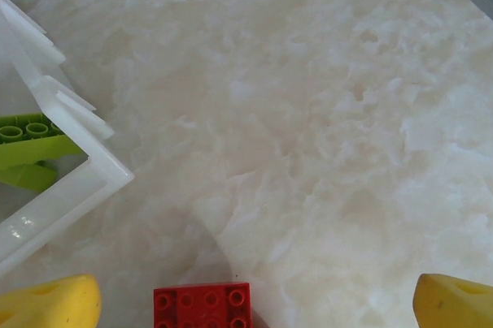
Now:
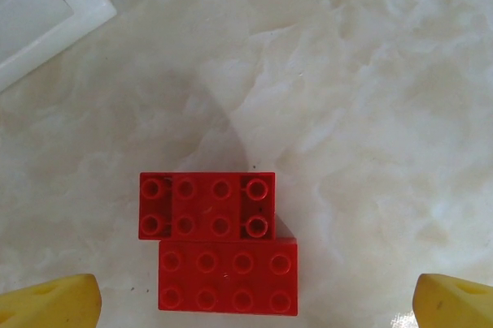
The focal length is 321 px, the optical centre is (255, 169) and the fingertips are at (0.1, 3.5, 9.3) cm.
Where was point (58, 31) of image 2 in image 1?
[97, 195]
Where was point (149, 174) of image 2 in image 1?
[160, 290]
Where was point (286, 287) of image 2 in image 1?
out of view
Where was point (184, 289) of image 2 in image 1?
out of view
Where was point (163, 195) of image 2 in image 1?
[170, 306]
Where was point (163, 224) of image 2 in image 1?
out of view
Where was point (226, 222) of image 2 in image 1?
[216, 324]
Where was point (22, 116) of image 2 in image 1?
[65, 247]
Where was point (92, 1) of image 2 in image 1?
[118, 174]
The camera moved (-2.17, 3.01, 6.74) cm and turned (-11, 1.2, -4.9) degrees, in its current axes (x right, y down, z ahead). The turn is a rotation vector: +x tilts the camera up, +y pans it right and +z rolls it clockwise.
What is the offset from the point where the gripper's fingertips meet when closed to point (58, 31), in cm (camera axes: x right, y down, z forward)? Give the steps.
Match in image 1: (97, 195)
Lens distortion: small
Without the rotation = (97, 195) rotated by (11, -1.2, 4.9) degrees = (88, 119)
Parallax in y = 119 - 31 = 88 px
Pixels from centre = 119 - 169 = -50 px
Depth = (focal length × move down - pixels from centre × move ahead) / parallax = (321 × 3.01 - (-50) × 6.74) / 88 = (966.21 - (-337)) / 88 = 1303.21 / 88 = 14.8 cm
Right of the camera ≈ -9.2 cm
Down from the camera ≈ -6.5 cm
From the fingertips = (right, down, depth) - fingertips = (-9.2, -6.5, 14.8) - (0.1, 3.5, 9.3) = (-9.3, -10.0, 5.5) cm
Between the fingers? no
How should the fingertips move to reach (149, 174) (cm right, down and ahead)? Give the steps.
Match in image 1: (160, 290)
Lens distortion: small
Without the rotation = (160, 290) rotated by (11, -1.2, 4.9) degrees = (150, 216)
Parallax in y = 216 - 174 = 42 px
Pixels from centre = 216 - 169 = 47 px
Depth = (focal length × move down - pixels from centre × move ahead) / parallax = (321 × 3.01 - 47 × 6.74) / 42 = (966.21 - 316.78) / 42 = 649.43 / 42 = 15.5 cm
Right of the camera = (x - centre x) × depth / focal length = (149 - 255) × 15.5 / 321 = -5.1 cm
Down from the camera = (y - centre y) × depth / focal length = (174 - 169) × 15.5 / 321 = 0.2 cm
From the fingertips = (right, down, depth) - fingertips = (-5.1, 0.2, 15.5) - (0.1, 3.5, 9.3) = (-5.2, -3.3, 6.2) cm
Between the fingers? no
